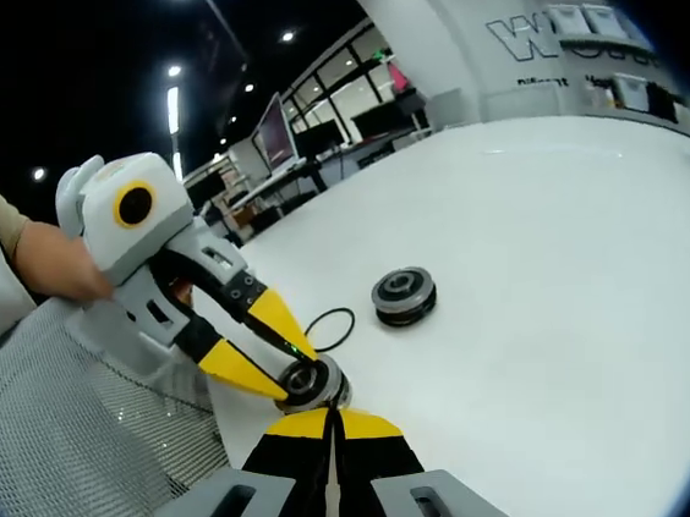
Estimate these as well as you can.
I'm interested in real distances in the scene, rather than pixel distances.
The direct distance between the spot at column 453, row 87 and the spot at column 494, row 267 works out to 231 centimetres.
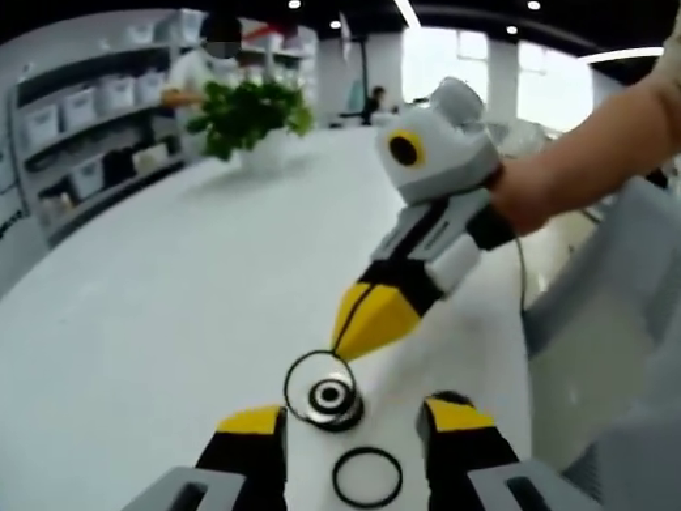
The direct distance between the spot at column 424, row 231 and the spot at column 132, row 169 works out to 237 centimetres.
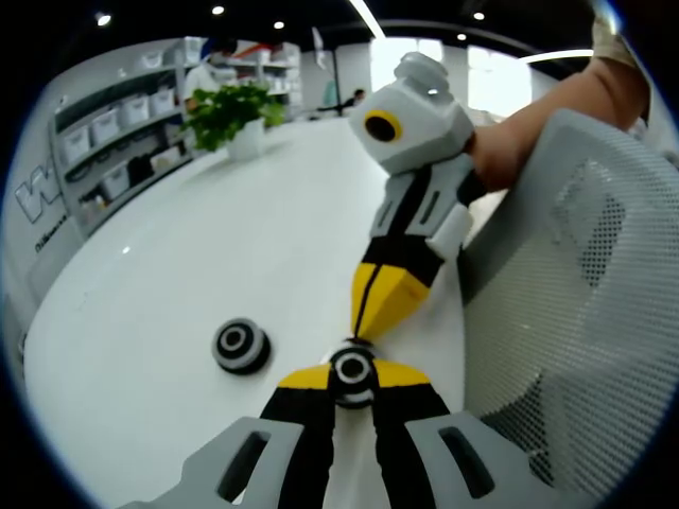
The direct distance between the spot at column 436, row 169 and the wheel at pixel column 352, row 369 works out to 14 centimetres.
